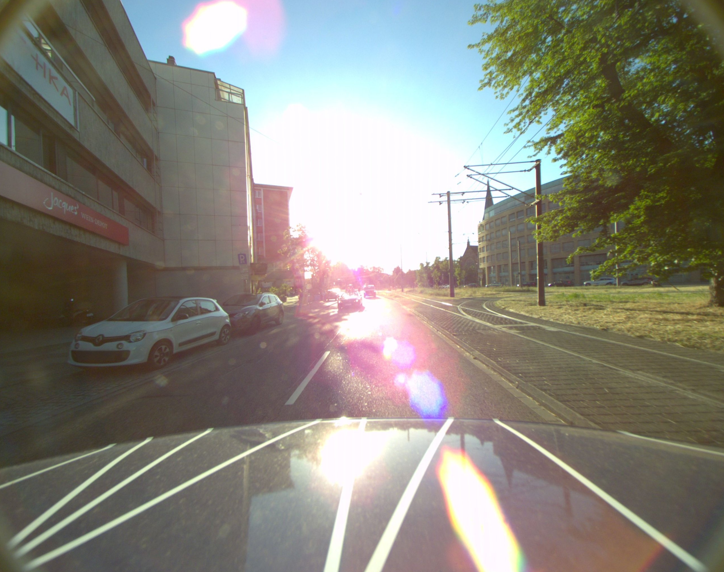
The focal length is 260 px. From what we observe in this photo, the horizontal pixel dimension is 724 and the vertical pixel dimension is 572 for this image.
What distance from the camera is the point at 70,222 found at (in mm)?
9074

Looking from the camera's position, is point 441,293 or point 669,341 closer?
point 669,341

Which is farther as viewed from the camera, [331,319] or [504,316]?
[331,319]

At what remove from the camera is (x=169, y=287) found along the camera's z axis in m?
18.7

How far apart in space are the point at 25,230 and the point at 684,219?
18006 mm

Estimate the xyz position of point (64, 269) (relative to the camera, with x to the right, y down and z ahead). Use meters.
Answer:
(-19.38, -1.09, 16.93)

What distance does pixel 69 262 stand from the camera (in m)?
13.5

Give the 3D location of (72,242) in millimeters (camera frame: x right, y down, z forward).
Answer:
(-10398, -1543, 9350)

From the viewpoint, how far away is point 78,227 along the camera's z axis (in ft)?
31.1

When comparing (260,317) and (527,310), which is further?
(527,310)

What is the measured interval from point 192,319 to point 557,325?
11.2 m

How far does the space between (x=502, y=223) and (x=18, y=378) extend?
8832 cm

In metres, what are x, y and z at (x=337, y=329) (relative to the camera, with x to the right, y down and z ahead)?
(-1.01, 1.82, 10.73)

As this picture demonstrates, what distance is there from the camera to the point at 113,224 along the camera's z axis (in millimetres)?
11902

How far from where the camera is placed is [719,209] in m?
5.93

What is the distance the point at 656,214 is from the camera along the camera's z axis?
7.52 m

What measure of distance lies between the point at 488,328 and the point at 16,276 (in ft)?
89.3

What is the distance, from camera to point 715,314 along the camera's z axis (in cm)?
711

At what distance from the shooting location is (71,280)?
17125 mm

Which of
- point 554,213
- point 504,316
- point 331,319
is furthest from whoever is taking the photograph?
point 331,319

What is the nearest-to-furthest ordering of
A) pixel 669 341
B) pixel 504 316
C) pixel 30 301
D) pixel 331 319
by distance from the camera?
pixel 669 341, pixel 504 316, pixel 331 319, pixel 30 301

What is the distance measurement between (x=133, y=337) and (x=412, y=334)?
7281 mm

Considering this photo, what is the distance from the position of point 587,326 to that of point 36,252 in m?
20.5
